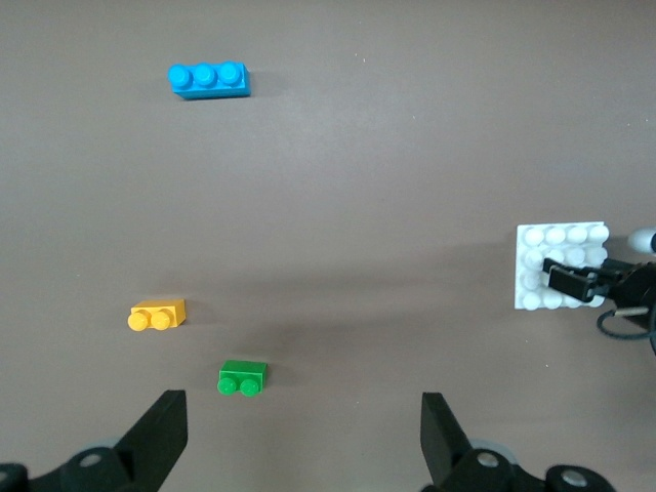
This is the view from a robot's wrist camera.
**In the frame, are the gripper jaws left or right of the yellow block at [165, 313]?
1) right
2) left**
1

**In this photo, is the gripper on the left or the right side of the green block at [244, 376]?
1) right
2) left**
1

